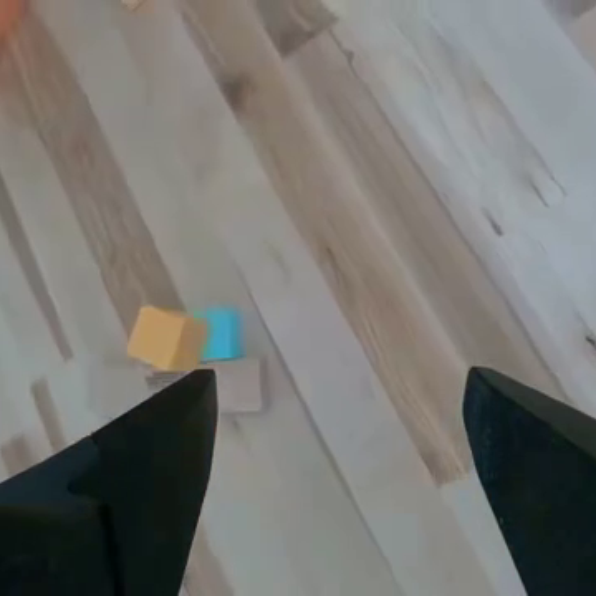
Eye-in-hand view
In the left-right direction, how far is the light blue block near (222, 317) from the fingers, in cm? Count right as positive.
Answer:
-5.1
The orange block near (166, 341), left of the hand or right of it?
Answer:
left
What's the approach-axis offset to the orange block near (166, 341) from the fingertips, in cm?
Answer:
17.1
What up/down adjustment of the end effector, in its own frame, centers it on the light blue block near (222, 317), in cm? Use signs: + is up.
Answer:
-6.5
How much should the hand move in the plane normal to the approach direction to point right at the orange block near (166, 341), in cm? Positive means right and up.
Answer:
(-7.9, -6.8)
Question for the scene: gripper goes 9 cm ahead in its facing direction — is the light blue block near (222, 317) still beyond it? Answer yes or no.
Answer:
yes
